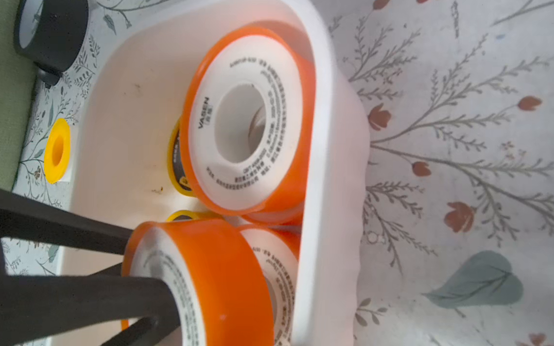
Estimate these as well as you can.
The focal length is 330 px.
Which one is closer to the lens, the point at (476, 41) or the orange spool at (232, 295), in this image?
Should be the orange spool at (232, 295).
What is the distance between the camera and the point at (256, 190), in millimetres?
130 millimetres from the camera.
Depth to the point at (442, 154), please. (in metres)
Close to 0.137 metres.
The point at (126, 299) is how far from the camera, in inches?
Approximately 4.0 inches.
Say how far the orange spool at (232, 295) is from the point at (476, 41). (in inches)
5.4 inches
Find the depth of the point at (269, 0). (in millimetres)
I'd estimate 132 millimetres.
